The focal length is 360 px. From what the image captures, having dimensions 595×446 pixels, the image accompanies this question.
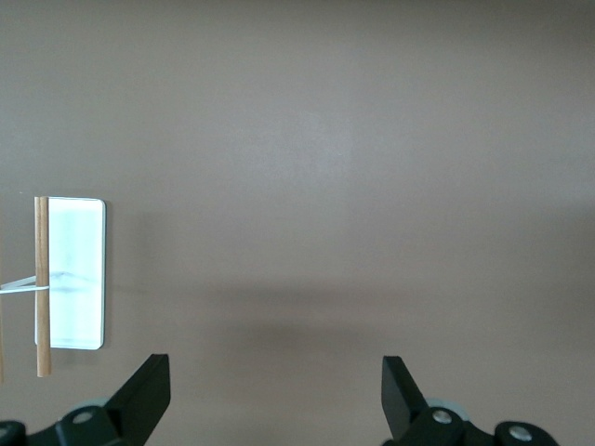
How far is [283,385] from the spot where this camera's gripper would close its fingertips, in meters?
0.451

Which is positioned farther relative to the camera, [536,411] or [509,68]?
[536,411]

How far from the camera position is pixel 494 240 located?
0.549 metres

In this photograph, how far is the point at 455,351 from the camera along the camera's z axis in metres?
0.562

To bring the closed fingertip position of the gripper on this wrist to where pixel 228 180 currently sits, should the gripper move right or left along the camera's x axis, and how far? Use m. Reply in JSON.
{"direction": "left", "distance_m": 0.100}

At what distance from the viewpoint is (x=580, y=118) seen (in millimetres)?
533

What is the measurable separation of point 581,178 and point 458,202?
0.614ft

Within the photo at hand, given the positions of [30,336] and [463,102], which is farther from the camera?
[30,336]

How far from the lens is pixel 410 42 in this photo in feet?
1.743

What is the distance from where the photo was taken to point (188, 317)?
56.8 cm

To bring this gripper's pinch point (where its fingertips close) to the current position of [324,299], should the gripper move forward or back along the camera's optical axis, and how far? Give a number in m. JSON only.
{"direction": "forward", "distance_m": 0.397}

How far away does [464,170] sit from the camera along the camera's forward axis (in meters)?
0.543

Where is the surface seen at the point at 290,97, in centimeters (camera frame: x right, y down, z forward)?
(-1.5, -19.6, 54.1)

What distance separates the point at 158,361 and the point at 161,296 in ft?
1.511

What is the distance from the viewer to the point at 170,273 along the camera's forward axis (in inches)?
22.21

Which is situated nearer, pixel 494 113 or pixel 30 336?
pixel 494 113

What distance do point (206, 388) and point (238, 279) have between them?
18.7cm

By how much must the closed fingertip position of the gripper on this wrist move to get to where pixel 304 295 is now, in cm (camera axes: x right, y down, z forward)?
(1.7, 4.4, 39.7)

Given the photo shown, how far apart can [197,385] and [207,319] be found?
0.111 meters

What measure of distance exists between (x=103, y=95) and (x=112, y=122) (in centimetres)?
4.2

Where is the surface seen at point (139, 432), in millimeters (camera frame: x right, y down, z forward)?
(-56, 71, 124)

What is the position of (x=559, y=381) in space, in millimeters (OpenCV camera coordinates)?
(407, 243, 562)

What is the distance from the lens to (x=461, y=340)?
561mm

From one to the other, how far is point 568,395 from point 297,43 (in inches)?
27.09

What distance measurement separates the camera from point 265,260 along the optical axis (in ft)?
1.835
